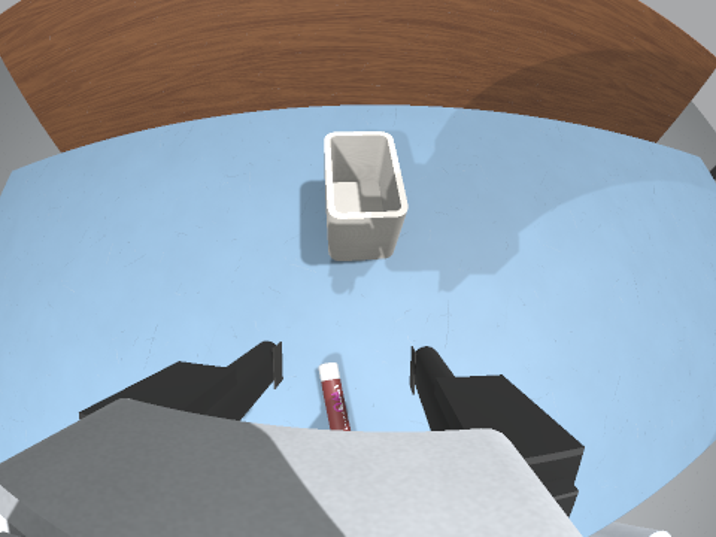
[request] How much more distant from the viewpoint is the surface at (164, 17) than the marker near (334, 397) in inches? Digits only.
[reply] 3.6
[request] Report the depth value at the bin near (363, 190). Give it in inches. Digits only.
[reply] 13.1
[request] ok so the surface at (621, 325) and the surface at (524, 15), which one is further away from the camera in this shot
[reply] surface at (524, 15)
